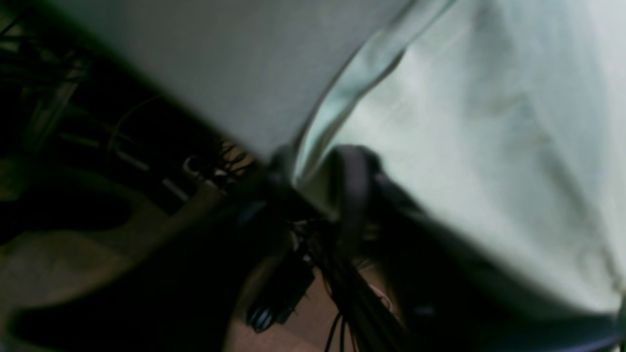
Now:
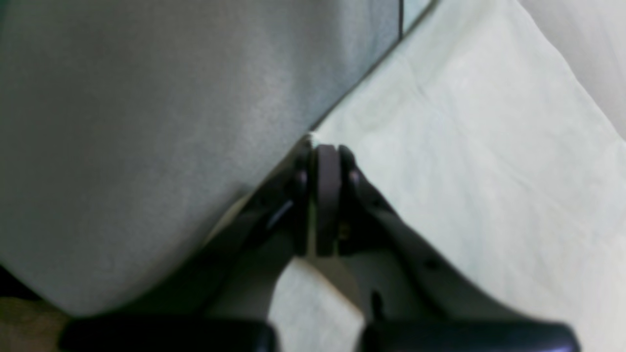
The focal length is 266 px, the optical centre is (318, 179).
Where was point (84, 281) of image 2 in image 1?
[242, 98]
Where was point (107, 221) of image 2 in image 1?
[261, 39]
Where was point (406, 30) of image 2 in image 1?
out of view
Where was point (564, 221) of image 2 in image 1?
out of view
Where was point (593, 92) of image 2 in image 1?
out of view
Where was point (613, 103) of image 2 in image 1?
out of view
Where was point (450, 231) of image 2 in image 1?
[582, 96]
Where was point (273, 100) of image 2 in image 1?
out of view
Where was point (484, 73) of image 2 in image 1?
out of view
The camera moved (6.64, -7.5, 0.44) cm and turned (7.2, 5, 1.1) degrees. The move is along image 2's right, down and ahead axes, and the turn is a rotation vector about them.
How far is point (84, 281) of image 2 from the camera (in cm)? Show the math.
Same point in image 1: (242, 98)
Lens distortion: small
Corrected for the turn = (242, 98) rotated by (-7.2, -5, -1.1) degrees = (218, 133)
Shift in y = 133 − 281 = -148 px
Pixels from centre = 133 − 179 = -46 px
Depth = (focal length × move down − pixels from centre × move ahead) ÷ shift = (266 × (-7.5) − (-46) × 0.44) ÷ (-148) = (-1995 − (-20.24)) ÷ (-148) = -1974.76 ÷ (-148) = 13.3 cm
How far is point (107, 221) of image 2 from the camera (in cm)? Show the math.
Same point in image 1: (261, 39)
Lens distortion: small
Corrected for the turn = (261, 39) rotated by (-7.2, -5, -1.1) degrees = (238, 78)
Shift in y = 78 − 221 = -143 px
Pixels from centre = 78 − 179 = -101 px
Depth = (focal length × move down − pixels from centre × move ahead) ÷ shift = (266 × (-7.5) − (-101) × 0.44) ÷ (-143) = (-1995 − (-44.44)) ÷ (-143) = -1950.56 ÷ (-143) = 13.6 cm
